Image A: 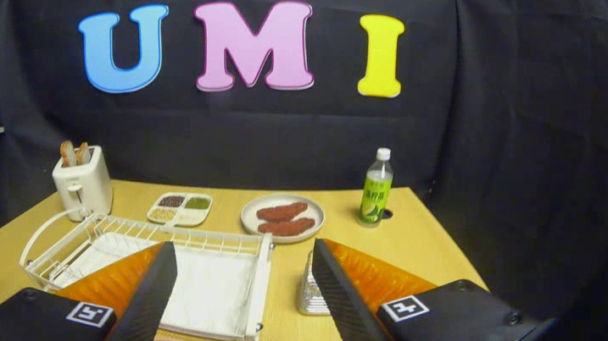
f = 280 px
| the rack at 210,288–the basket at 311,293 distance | 178 mm |
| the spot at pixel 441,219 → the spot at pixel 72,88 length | 1440 mm |
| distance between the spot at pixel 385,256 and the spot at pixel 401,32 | 751 mm |
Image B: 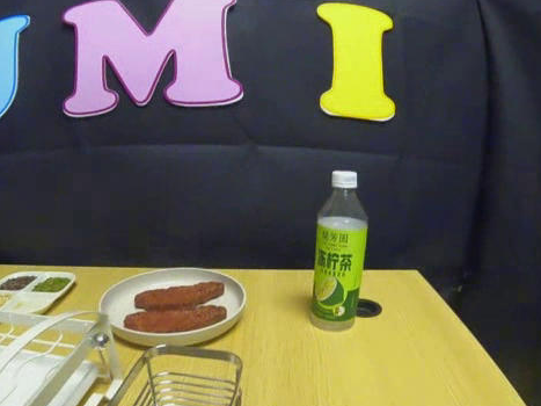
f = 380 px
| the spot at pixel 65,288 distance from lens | 500 mm |
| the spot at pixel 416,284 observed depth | 561 mm |
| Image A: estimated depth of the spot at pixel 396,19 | 740 mm |
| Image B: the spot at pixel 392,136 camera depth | 729 mm |
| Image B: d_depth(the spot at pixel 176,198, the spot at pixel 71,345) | 326 mm |
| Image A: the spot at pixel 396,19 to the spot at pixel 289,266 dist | 862 mm |
